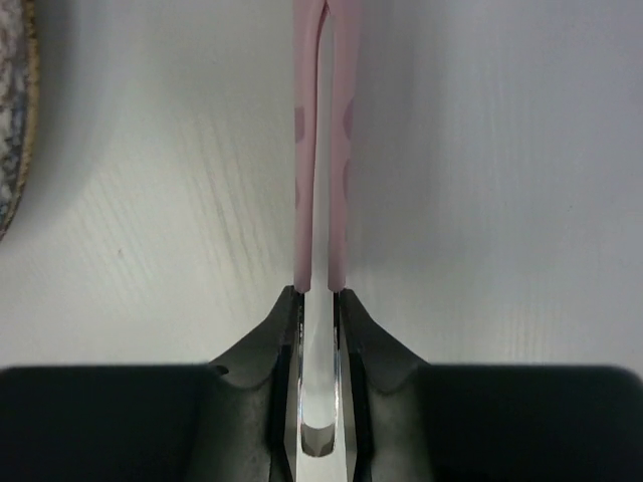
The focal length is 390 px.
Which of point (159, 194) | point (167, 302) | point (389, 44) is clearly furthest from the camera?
point (167, 302)

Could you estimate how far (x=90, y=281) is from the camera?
0.169 m

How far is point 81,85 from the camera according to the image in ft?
0.437

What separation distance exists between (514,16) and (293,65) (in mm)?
69

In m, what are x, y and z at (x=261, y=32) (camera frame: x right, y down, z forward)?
(-0.020, -0.067, 0.123)

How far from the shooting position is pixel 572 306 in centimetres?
16.0

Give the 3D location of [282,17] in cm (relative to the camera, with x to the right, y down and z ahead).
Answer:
(-1.3, -7.1, 12.1)

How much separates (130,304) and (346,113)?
4.88 inches

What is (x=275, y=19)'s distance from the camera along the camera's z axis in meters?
0.122

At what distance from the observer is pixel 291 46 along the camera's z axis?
0.124 m

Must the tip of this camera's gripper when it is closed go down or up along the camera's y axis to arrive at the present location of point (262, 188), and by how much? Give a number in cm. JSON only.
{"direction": "up", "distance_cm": 4.0}

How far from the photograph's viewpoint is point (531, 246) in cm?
15.0

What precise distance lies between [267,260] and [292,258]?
0.010 metres

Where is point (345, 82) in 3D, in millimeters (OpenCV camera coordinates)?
(6, -53, 128)

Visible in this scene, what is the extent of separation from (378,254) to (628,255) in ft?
0.313

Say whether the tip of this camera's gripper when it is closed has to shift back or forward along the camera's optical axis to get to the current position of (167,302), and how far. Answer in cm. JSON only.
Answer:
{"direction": "forward", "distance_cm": 2.2}

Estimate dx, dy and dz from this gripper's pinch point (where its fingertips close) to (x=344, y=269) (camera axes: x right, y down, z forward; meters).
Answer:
(0.009, -0.010, 0.005)

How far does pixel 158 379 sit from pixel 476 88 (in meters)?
0.129

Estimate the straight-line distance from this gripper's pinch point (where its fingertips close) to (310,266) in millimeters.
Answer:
14

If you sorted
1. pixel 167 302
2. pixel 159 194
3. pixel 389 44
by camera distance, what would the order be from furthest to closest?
pixel 167 302
pixel 159 194
pixel 389 44

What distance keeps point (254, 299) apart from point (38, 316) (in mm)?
103

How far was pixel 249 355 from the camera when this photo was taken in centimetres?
8.3

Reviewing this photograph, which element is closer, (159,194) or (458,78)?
(458,78)

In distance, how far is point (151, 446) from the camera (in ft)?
0.098

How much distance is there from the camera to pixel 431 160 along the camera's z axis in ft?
0.452

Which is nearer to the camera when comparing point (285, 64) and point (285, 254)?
point (285, 64)

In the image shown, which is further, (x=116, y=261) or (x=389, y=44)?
(x=116, y=261)
